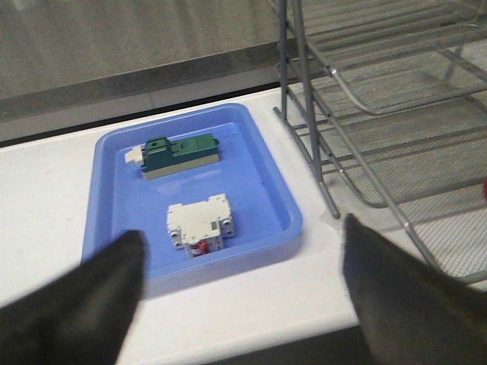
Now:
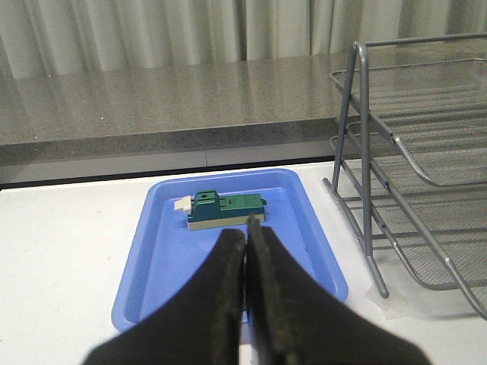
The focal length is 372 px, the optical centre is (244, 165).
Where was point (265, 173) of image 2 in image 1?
[214, 110]
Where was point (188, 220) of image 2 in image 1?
[142, 171]
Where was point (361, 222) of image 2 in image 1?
[310, 149]
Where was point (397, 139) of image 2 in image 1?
[334, 71]
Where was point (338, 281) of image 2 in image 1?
[293, 211]
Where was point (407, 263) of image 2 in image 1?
[352, 185]
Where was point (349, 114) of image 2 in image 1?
[290, 40]
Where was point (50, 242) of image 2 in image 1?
[3, 213]
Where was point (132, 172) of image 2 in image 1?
[75, 125]
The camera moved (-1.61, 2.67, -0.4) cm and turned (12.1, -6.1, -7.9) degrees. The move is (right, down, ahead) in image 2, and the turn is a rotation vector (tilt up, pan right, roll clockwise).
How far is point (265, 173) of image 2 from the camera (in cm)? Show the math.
Match in image 1: (214, 110)
Lens distortion: small
With the camera's turn undone = (214, 110) rotated by (-12.1, 6.1, 7.9) degrees = (256, 188)
Shift in y = 188 - 173 = 15 px
Pixels from centre = 188 - 165 = 23 px
Depth = (focal length × move down - pixels from centre × move ahead) / shift = (372 × 2.67 - 23 × (-0.4)) / 15 = (993.24 - (-9.2)) / 15 = 1002.44 / 15 = 66.8 cm
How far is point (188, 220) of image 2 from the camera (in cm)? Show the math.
Match in image 1: (142, 171)
Lens distortion: small
With the camera's turn undone = (142, 171) rotated by (-12.1, 6.1, 7.9) degrees = (177, 238)
Shift in y = 238 - 220 = 18 px
Pixels from centre = 238 - 165 = 73 px
Depth = (focal length × move down - pixels from centre × move ahead) / shift = (372 × 2.67 - 73 × (-0.4)) / 18 = (993.24 - (-29.2)) / 18 = 1022.44 / 18 = 56.8 cm
